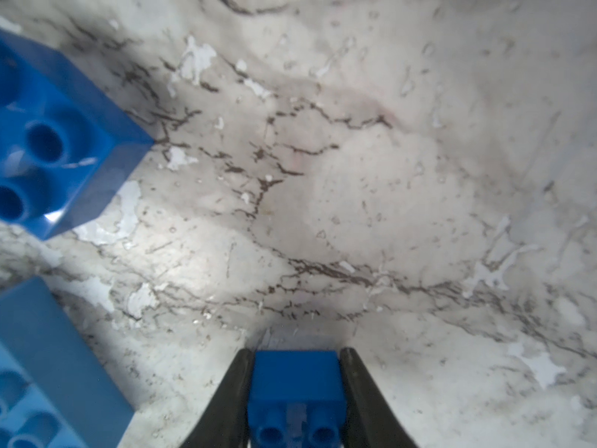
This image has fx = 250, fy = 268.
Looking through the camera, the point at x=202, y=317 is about 9.1 centimeters away.
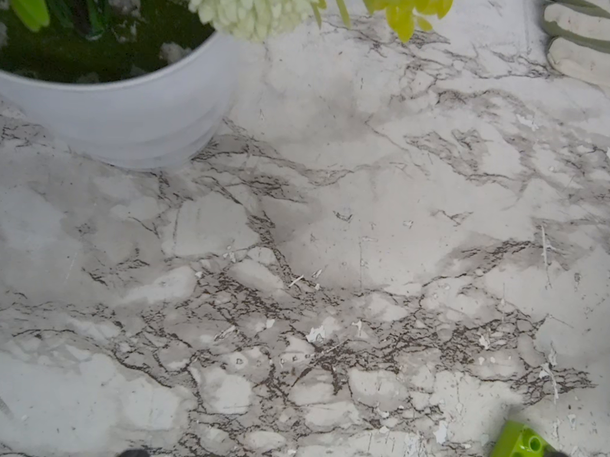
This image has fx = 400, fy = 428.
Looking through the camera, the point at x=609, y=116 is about 33.2 centimeters away.
